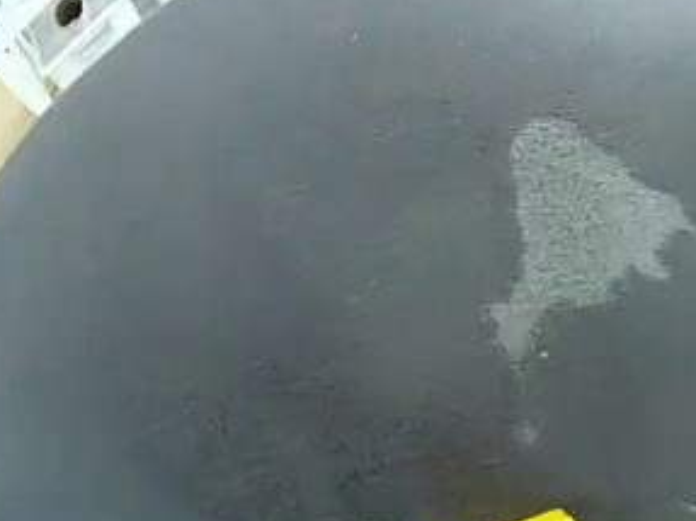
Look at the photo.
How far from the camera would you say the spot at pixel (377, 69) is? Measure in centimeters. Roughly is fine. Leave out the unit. 18
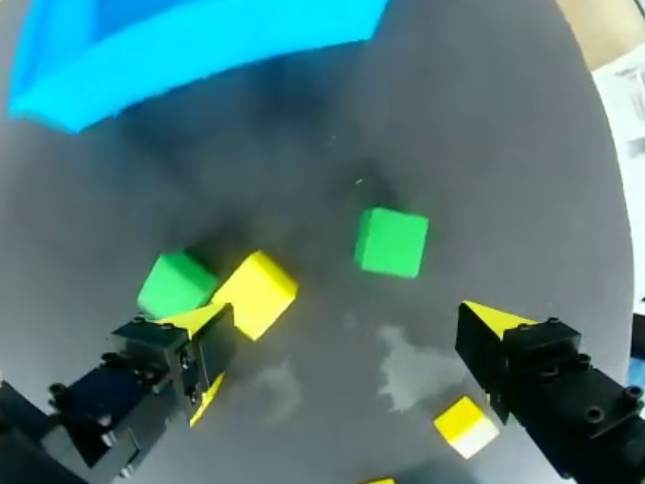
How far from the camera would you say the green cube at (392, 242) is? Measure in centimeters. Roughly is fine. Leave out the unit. 14
